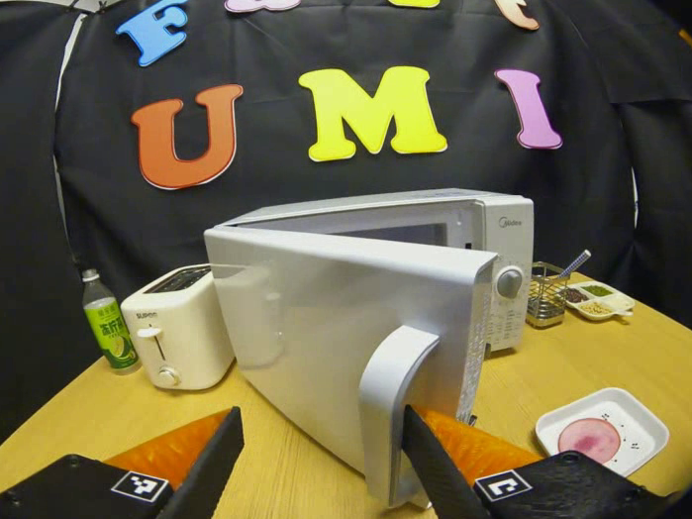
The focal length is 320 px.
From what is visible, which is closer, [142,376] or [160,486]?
[160,486]

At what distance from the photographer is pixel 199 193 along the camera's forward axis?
0.693 meters

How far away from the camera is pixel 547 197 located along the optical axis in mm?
745

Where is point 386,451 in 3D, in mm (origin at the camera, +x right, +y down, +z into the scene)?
(21, 106, 128)

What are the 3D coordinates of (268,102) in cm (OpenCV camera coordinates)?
(-18.5, -44.6, 68.2)

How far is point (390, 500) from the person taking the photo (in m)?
0.138

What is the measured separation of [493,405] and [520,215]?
0.260 metres

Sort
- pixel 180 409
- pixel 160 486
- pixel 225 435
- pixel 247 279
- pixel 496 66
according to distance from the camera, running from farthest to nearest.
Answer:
pixel 496 66 > pixel 180 409 > pixel 247 279 > pixel 225 435 > pixel 160 486

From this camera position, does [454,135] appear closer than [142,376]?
No

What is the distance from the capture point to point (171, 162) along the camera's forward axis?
0.666 meters

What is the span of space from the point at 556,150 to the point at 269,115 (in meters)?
0.792

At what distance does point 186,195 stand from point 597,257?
118.5 centimetres

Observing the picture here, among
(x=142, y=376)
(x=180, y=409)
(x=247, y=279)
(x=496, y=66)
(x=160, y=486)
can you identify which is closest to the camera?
(x=160, y=486)

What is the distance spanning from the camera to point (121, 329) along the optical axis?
15.86 inches

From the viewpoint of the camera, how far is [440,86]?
0.700 metres

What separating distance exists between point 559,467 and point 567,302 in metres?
0.577

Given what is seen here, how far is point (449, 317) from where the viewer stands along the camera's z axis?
127mm

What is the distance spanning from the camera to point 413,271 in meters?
0.135

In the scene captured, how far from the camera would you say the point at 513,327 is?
1.299 feet

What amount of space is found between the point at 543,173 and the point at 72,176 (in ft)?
4.225

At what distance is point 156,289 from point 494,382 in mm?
482

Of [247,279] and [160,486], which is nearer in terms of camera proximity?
[160,486]

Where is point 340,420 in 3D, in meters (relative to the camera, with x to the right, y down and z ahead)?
(-0.003, 0.137, 0.210)
